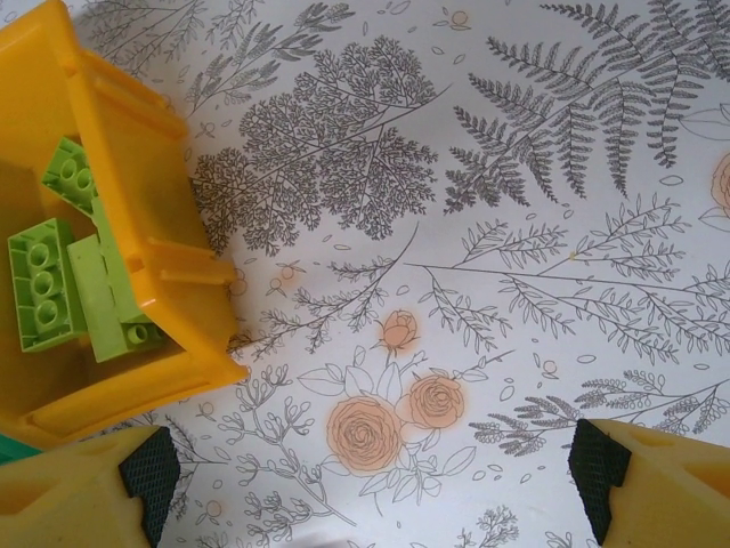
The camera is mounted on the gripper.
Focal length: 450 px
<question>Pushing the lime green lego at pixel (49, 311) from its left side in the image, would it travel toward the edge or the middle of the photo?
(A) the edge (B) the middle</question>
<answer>(B) the middle</answer>
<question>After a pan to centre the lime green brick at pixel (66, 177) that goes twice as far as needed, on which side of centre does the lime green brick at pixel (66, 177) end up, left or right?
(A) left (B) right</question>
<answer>(B) right</answer>
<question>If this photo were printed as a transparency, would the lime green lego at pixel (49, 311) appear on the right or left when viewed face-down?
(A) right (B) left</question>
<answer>(A) right</answer>
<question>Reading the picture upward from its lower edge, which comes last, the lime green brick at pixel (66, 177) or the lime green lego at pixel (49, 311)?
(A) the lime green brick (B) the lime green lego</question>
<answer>(A) the lime green brick</answer>
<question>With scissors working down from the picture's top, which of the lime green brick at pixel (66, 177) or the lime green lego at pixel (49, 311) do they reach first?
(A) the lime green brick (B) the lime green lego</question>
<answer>(A) the lime green brick</answer>
